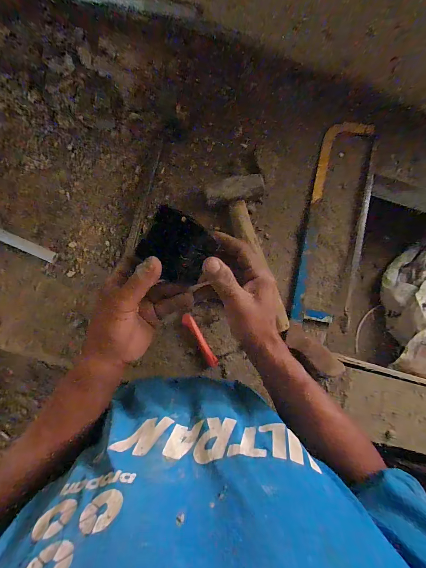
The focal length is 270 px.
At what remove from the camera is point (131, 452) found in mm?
221

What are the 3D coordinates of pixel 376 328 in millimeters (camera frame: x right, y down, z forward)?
(415, 112, 675)

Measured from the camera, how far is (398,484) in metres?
0.277

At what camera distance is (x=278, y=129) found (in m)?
0.453

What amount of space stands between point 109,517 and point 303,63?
59.9 cm

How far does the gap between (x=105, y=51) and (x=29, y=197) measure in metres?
0.262

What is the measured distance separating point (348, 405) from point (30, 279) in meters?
0.582

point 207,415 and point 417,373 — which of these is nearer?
point 207,415

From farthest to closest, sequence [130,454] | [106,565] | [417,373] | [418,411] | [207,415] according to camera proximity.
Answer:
[417,373]
[418,411]
[207,415]
[130,454]
[106,565]

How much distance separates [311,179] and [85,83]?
0.406 metres

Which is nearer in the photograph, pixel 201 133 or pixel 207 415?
pixel 207 415

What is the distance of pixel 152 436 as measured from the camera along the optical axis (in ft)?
0.815

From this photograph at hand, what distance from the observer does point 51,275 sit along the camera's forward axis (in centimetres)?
43.7

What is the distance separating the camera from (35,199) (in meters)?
0.439

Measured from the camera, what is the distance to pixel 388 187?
27.53 inches

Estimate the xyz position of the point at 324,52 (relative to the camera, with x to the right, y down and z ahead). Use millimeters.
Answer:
(178, -369, 424)

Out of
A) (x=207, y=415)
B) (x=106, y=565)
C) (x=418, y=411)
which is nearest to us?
(x=106, y=565)

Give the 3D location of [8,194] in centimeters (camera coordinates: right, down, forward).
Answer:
(-33.6, -14.6, 43.6)

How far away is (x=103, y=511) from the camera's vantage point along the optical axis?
0.545 feet

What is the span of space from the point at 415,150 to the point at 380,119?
0.282m

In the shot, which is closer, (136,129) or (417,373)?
(136,129)

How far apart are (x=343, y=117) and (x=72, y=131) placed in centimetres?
45.9

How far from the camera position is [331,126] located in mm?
460
